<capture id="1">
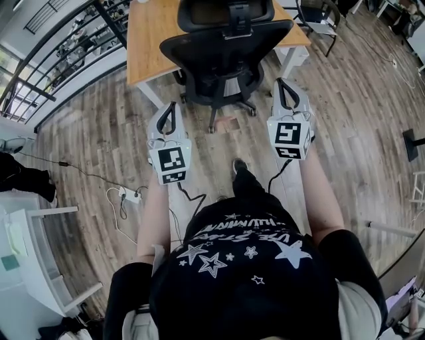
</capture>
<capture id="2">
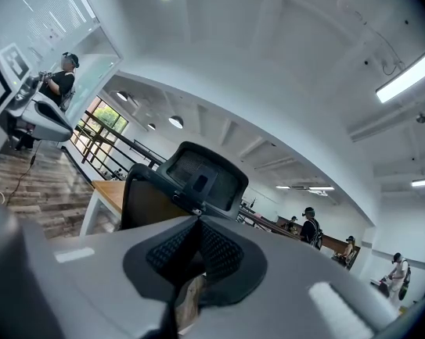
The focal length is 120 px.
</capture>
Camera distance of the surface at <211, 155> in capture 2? roughly 42.0 cm
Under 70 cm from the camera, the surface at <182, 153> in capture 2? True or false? true
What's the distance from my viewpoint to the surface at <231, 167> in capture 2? roughly 43.5 cm
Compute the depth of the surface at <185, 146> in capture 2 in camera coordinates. roughly 42.1 cm
